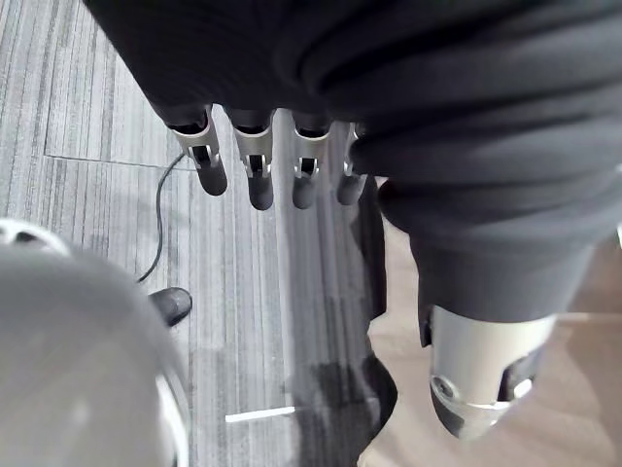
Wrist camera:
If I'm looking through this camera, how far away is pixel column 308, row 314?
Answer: 0.659 m
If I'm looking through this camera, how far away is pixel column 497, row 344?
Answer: 0.068 m
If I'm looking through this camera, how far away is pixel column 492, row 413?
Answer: 0.079 m
